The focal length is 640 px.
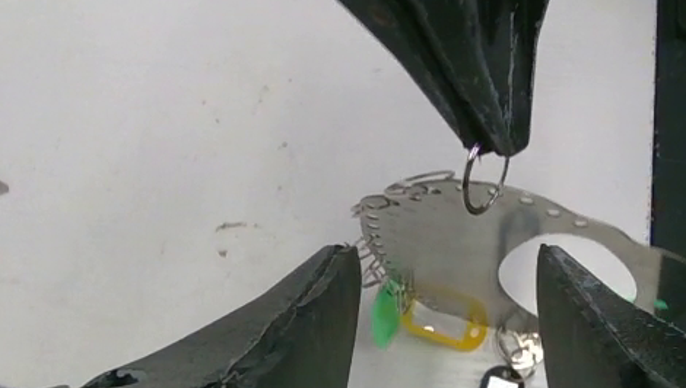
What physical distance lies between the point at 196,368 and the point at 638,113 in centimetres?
33.3

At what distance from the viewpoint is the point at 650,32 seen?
1.192 ft

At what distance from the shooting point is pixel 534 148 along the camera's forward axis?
352 millimetres

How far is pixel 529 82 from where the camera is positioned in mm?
153

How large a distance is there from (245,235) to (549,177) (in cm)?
17.5

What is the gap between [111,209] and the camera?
398 mm

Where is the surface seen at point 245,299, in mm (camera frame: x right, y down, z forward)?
(-51, 57, 359)

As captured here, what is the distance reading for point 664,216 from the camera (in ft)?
1.05

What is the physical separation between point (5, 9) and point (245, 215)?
9.67 inches

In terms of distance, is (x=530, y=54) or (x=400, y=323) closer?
(x=530, y=54)

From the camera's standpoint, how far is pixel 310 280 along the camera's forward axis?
0.12 m

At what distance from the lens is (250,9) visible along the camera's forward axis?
43.2 cm

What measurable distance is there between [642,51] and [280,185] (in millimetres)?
232

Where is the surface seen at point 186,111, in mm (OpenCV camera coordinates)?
(-95, -51, 413)

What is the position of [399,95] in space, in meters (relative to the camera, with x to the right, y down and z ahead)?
(0.035, -0.060, 0.385)

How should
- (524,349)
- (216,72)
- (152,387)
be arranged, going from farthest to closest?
(216,72)
(524,349)
(152,387)

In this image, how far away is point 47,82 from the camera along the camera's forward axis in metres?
0.44

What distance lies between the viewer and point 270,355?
8.6cm

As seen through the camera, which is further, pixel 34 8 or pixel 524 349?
pixel 34 8

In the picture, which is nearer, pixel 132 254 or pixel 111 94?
pixel 132 254

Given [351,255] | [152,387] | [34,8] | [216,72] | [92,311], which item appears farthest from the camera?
[34,8]

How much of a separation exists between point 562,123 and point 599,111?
23mm

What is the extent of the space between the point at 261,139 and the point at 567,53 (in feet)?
0.63
